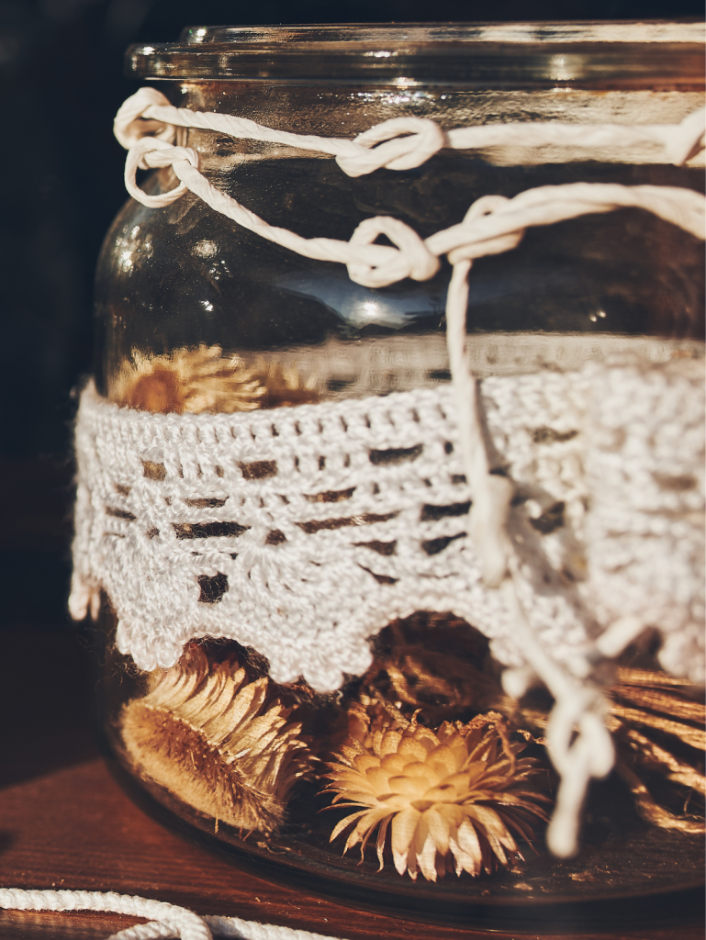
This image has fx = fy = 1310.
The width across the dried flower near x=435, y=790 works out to 3.5 centimetres.
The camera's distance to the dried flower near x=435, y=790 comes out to 20.6 centimetres.
